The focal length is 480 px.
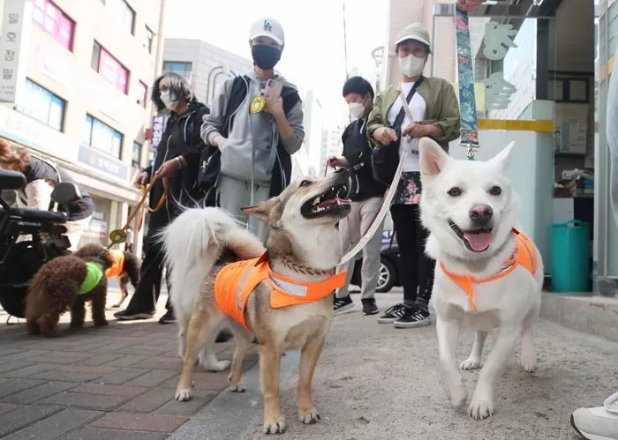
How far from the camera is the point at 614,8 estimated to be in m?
3.96

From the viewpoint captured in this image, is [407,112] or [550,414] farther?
[407,112]

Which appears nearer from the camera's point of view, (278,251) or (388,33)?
(278,251)

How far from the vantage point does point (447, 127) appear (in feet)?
11.2

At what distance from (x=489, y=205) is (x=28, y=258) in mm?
4133

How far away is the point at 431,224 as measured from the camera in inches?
89.8

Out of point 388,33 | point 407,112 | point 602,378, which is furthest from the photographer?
point 388,33

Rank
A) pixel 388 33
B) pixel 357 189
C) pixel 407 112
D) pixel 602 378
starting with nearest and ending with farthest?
pixel 602 378
pixel 407 112
pixel 357 189
pixel 388 33

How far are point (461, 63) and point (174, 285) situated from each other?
260 centimetres

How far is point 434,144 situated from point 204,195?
8.76ft

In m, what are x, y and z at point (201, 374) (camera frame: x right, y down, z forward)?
(-0.66, 0.95, 2.92)

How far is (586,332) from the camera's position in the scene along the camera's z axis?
10.9 feet

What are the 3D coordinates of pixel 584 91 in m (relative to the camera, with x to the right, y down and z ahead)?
(3.30, -1.55, 5.73)

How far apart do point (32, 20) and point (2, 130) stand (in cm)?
351

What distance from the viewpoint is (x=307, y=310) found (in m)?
2.08

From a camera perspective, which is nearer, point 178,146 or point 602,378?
point 602,378

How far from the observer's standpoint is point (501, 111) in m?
5.40

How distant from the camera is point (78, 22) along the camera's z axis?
16688 millimetres

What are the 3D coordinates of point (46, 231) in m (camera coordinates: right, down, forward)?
(-2.47, 0.11, 4.49)

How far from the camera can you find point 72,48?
54.9 ft

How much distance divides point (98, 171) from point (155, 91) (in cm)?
1520

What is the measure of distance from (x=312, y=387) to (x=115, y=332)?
8.13 ft

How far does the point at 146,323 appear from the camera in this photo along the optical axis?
4.79 meters
